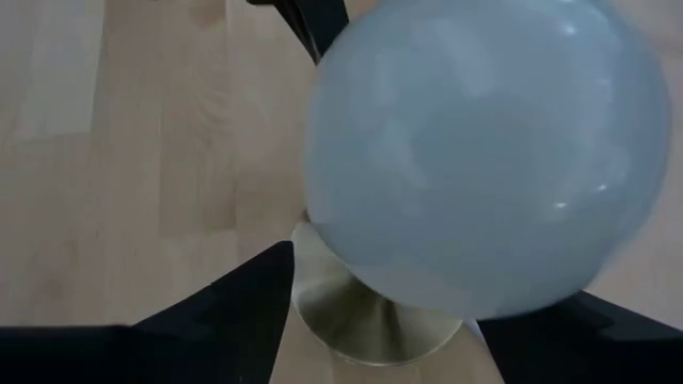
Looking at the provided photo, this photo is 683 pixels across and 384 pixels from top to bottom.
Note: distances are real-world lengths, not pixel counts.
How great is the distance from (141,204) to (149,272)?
4.1 cm

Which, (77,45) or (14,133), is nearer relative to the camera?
(14,133)

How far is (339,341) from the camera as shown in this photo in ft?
0.572

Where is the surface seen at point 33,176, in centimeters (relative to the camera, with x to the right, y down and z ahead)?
(-18.2, -1.0, 20.1)

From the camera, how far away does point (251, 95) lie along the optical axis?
0.231m

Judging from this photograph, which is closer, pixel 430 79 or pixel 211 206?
pixel 430 79

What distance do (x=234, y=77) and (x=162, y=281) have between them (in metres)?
0.139

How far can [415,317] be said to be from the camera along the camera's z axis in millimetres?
181

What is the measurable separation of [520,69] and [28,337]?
0.075 metres

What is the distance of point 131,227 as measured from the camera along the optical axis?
19.4 cm

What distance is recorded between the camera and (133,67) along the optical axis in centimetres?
23.4

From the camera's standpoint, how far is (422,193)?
6.1 cm

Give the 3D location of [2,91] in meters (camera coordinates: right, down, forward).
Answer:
(-0.219, -0.066, 0.221)

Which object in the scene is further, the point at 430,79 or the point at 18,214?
the point at 18,214

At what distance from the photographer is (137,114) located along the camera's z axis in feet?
0.725

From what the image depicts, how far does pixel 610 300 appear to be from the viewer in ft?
0.639

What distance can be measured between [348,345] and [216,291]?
0.397 ft

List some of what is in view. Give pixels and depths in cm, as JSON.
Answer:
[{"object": "globe", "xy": [481, 149], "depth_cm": 5.8}]
